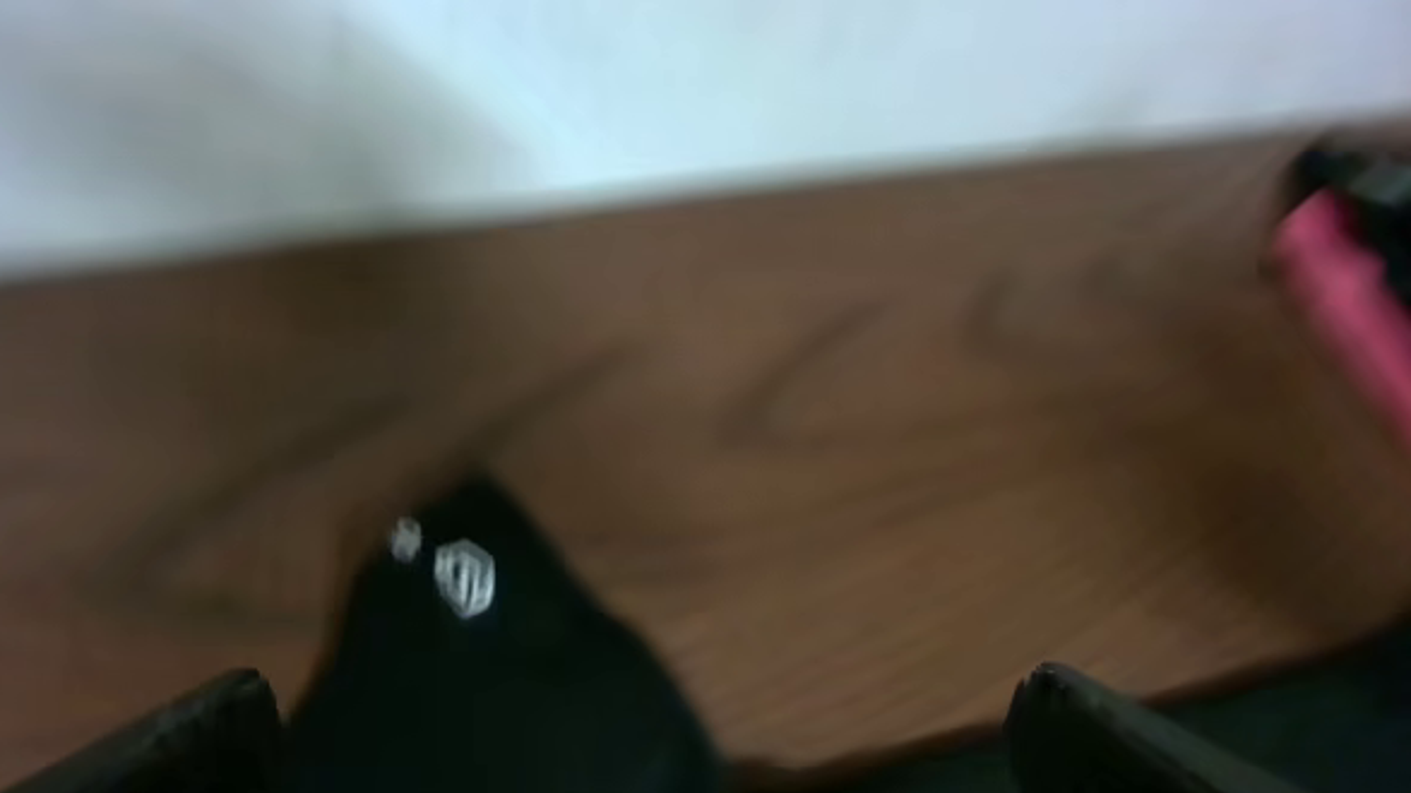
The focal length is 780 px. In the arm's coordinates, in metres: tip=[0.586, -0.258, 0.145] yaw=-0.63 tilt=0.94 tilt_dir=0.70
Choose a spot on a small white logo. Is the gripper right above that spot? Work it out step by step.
Small white logo: at (462, 563)
Spot straight below the gripper: (483, 757)
Offset right in the image ≈ -0.011 m
Offset up in the image ≈ 0.055 m
Image right, in the arm's axes = (cos(yaw), sin(yaw)) = (cos(-0.63), sin(-0.63)) = (0.808, -0.589)
Image up, in the arm's axes = (-sin(yaw), cos(yaw)) = (0.589, 0.808)
Move = offset right × image right + offset up × image up = -0.011 × (0.808, -0.589) + 0.055 × (0.589, 0.808) = (0.024, 0.051) m
Goal = tip + move = (0.586, -0.258) + (0.024, 0.051) = (0.610, -0.207) m
Distance to move = √(0.024² + 0.051²) = 0.056 m
Lined up (within 0.02 m)? 0.056 ≥ 0.02, so no
